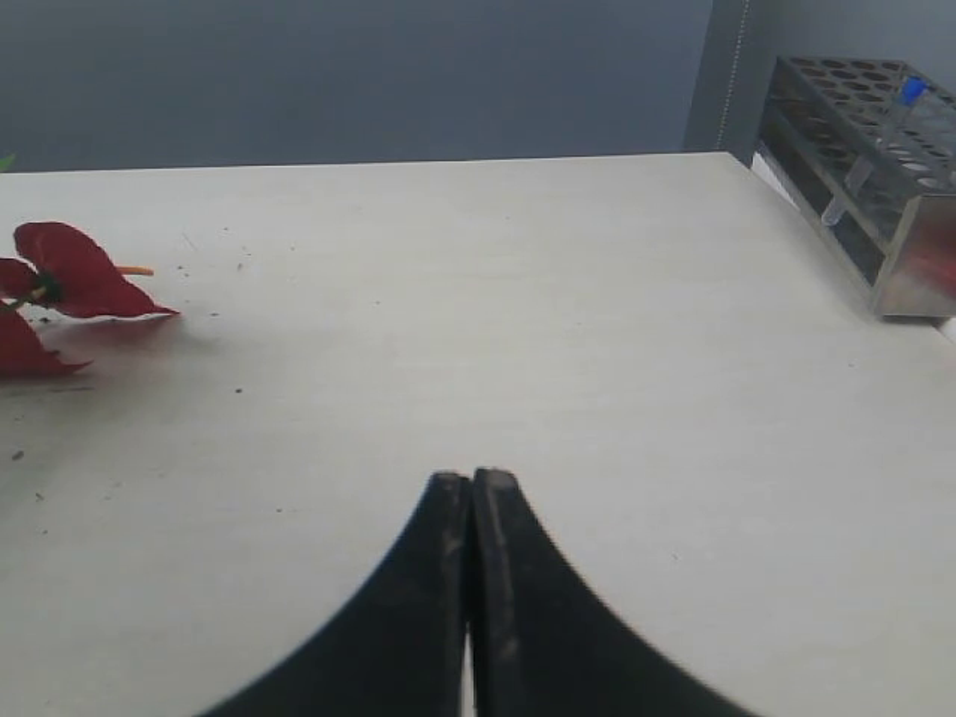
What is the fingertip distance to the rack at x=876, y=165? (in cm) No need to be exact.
44cm from the fingertips.
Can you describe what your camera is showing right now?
Dark gripper fingers point over a mostly bare, pale tabletop with dark specks, with red petal-like or leaf-like pieces at the left edge and a metal rack with round holes at the upper right.
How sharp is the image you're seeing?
Slightly soft, but mostly clear
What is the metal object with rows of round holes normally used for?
It looks like a rack, normally used for holding tubes or similar items upright.
